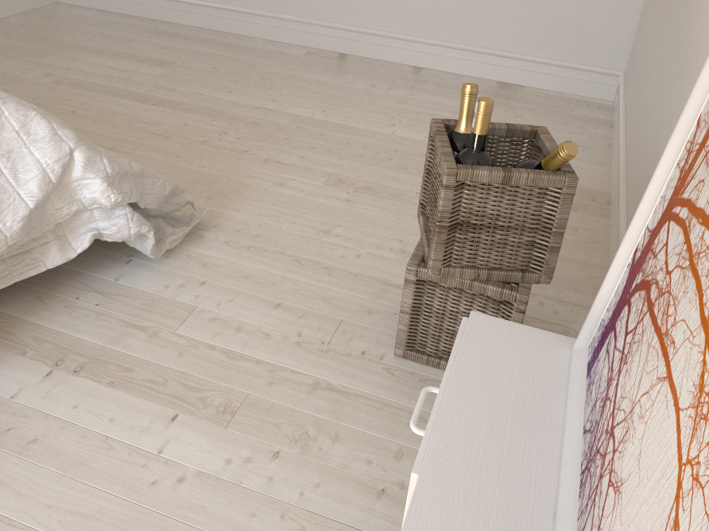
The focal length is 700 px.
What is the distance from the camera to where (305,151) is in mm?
2663

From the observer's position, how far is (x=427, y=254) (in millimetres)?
1591

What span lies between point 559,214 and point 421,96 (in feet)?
6.36

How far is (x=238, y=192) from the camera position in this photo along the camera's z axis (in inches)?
92.6

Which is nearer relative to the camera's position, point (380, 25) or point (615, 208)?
point (615, 208)

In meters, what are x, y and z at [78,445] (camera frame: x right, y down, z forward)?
(-0.55, 0.36, 1.44)

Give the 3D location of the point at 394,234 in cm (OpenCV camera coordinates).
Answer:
(13, -10, 221)

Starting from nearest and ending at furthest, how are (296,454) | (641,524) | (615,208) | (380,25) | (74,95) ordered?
(641,524)
(296,454)
(615,208)
(74,95)
(380,25)

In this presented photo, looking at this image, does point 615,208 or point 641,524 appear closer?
point 641,524

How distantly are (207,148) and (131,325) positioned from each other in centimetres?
105

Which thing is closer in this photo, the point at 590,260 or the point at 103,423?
the point at 103,423

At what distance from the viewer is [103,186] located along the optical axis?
1726 millimetres

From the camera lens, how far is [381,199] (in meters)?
2.40

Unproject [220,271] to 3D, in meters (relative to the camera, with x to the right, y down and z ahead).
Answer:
(-0.37, 0.02, 1.97)

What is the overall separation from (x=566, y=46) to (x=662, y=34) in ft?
3.87

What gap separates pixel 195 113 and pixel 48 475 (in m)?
1.83

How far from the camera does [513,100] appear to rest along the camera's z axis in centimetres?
334

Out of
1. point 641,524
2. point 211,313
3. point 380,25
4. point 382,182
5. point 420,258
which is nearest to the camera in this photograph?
point 641,524

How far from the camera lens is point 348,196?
2.39m

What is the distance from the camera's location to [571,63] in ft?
11.2

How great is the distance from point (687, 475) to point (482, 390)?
50cm

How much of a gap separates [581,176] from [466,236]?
1355mm

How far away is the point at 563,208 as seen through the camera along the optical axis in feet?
4.80
